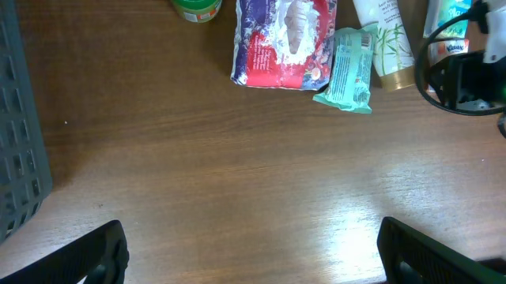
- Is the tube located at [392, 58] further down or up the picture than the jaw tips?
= up
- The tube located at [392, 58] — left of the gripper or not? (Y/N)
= N
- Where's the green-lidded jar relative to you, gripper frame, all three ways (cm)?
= 6.5 to the left; 7.9 up; 26.2 forward
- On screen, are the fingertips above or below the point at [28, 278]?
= above
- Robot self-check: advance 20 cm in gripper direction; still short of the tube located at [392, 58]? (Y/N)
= Y
